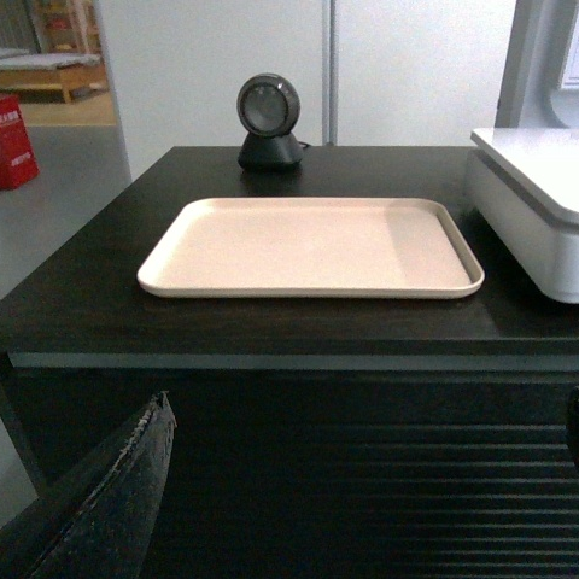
**I'm the arm. In my wrist camera, how far is the checkout located at (325, 472) above or below where I'm pointing? Use a full sentence.**
In the end effector frame, the vertical misalignment between the approach axis and the checkout located at (325, 472) is 275 mm down.

**So is the beige tray located at (313, 247) left of the fingers, or right of them? Use a full sentence.**
The side of the gripper that the beige tray located at (313, 247) is on is the left.

**Forward distance along the gripper's axis, fingertips to the beige tray located at (313, 247)? Use a full sentence.**
The gripper's remaining advance to be level with the beige tray located at (313, 247) is 381 mm.

**Advance the TCP 90 mm along its approach direction: would it remain short of the checkout located at (325, 472)? Return a boolean.**
True

